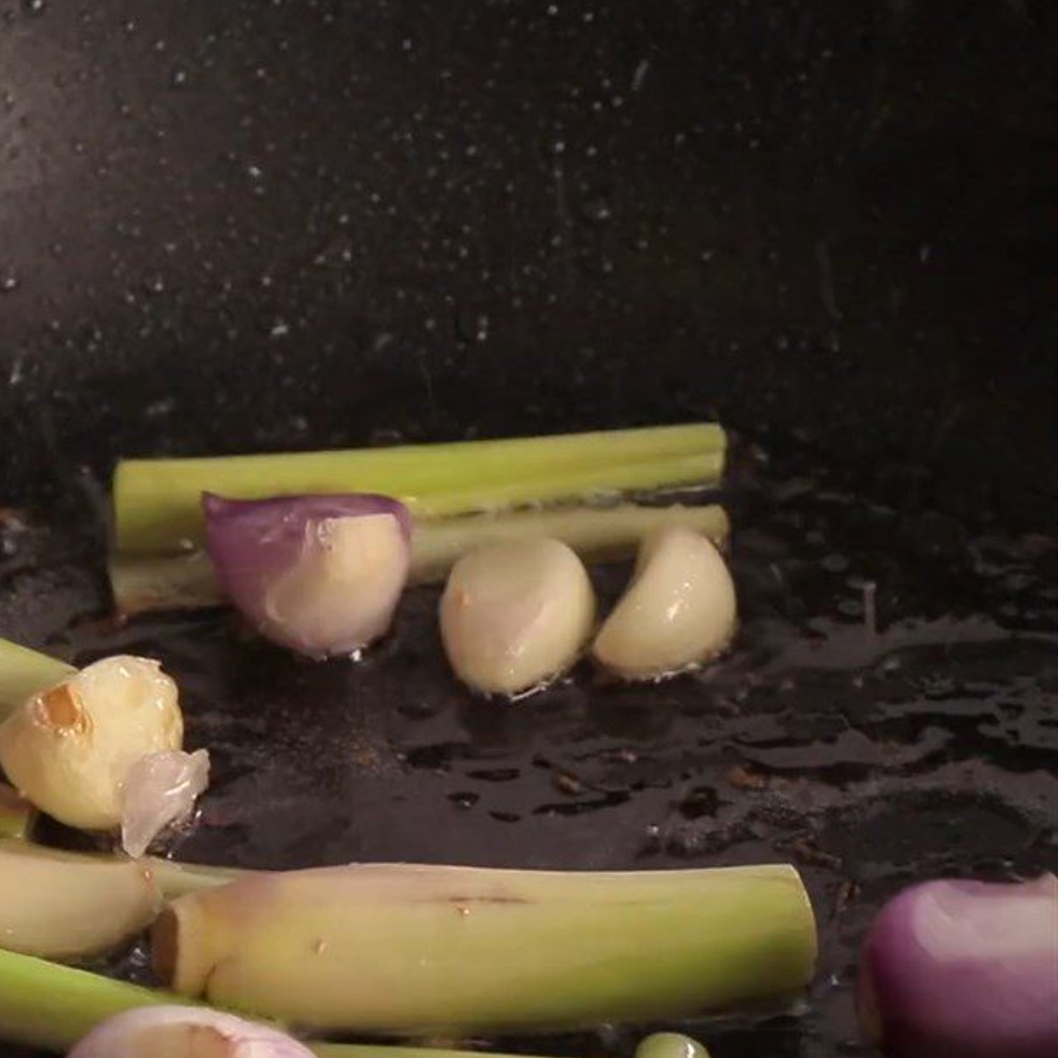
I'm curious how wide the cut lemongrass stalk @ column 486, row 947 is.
1.7 cm
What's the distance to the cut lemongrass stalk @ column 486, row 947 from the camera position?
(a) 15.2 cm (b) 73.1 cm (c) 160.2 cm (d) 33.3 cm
d
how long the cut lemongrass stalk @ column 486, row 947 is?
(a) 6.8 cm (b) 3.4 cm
a
